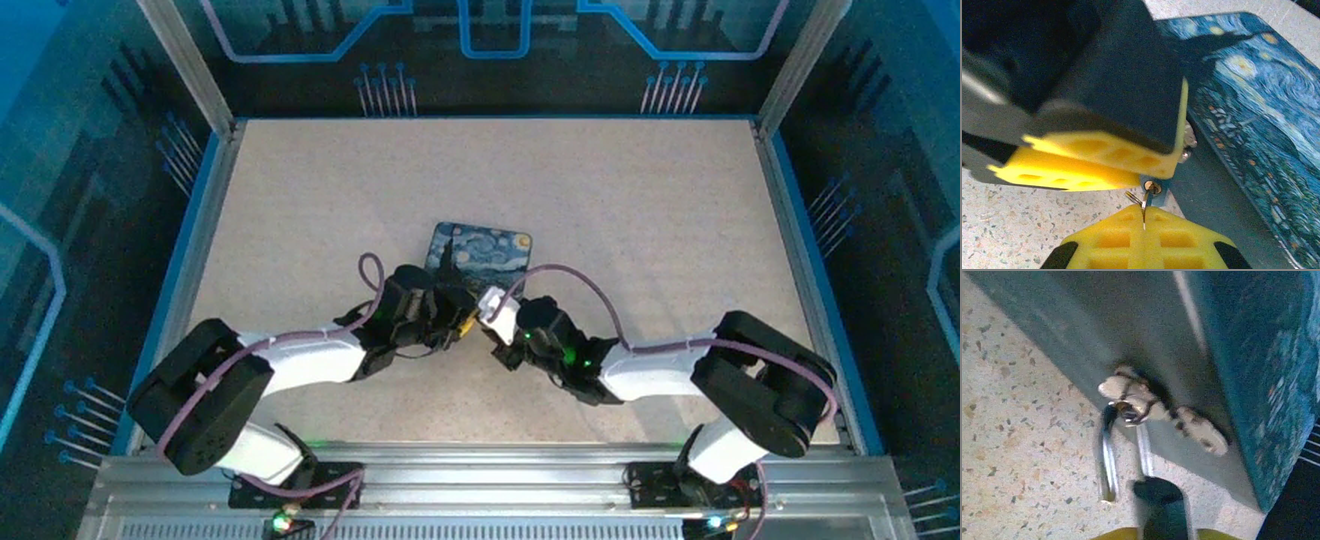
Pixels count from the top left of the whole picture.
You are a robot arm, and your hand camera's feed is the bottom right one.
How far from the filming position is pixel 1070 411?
0.14 meters

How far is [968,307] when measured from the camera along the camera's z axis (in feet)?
0.32

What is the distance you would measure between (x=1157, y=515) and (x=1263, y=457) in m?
0.04

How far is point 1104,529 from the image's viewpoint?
0.619 feet

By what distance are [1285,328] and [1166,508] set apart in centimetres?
4.7

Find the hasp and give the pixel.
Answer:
(1145, 403)

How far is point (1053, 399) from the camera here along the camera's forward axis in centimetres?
13.0

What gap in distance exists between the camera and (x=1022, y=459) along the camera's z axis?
0.13m

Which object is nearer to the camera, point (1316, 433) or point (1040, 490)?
point (1040, 490)

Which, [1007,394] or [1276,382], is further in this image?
[1007,394]

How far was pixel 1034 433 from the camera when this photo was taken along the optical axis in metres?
0.13

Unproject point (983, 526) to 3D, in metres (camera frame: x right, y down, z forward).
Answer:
(-0.055, 0.043, 0.124)

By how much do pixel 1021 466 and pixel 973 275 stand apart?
67 mm

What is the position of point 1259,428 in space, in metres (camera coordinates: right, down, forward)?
(0.030, 0.006, 0.086)

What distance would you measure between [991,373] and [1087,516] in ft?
0.31

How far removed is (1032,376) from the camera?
12.0 cm

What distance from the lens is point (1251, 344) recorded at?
6.4cm

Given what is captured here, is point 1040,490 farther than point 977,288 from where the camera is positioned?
Yes
